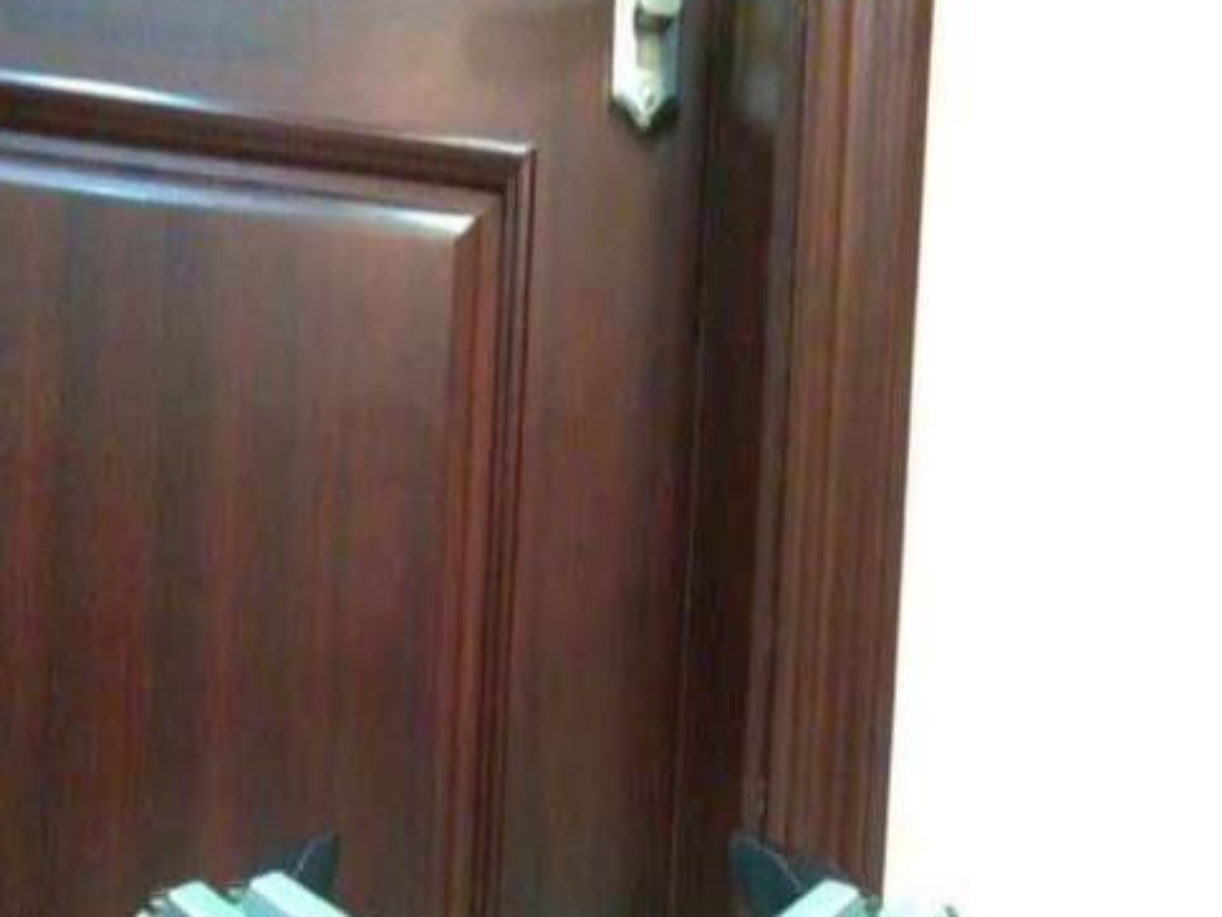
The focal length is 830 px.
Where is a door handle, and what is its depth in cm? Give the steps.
Location: (645, 77)
Edges: (615, 46), (678, 50)
Apparent span = sqrt((678 - 615)^2 + (50 - 46)^2) = 63 px
Physical span: about 4.1 cm
Distance from the camera = focal length * physical span / apparent span = 830 * 4.1 / 63 = 54.0 cm
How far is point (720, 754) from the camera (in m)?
0.489
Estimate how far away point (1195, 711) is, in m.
0.489
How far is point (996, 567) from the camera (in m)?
0.469
